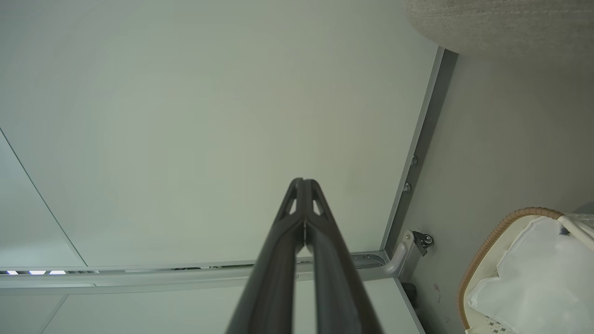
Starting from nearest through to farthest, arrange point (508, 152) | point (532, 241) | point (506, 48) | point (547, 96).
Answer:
point (506, 48), point (532, 241), point (547, 96), point (508, 152)

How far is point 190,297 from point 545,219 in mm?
899

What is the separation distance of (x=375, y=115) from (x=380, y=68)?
125 mm

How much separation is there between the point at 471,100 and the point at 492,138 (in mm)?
114

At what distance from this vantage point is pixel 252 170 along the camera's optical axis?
689mm

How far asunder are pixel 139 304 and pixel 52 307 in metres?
0.277

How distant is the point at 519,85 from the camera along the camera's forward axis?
0.437 metres

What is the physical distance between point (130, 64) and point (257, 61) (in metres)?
0.297

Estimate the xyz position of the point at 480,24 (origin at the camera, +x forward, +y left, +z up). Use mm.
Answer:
(191, -162, 125)

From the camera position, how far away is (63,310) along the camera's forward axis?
2.223 ft

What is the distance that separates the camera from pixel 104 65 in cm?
50.7

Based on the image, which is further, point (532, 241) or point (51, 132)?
point (51, 132)

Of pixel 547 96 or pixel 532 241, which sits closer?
pixel 532 241

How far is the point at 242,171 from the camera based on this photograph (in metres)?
0.688

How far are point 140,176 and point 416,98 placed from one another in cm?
82.4

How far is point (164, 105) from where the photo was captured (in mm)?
570

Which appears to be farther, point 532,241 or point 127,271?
point 127,271

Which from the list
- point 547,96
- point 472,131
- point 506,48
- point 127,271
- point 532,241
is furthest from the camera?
point 127,271

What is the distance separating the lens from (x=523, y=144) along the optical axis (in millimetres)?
434

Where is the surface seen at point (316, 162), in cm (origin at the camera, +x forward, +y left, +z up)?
(70.1, -6.1, 1.2)

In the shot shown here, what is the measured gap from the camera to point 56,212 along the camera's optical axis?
2.221 feet

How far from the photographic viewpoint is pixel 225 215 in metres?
0.761

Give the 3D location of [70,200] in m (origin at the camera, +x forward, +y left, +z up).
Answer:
(0.661, 0.691, -0.103)
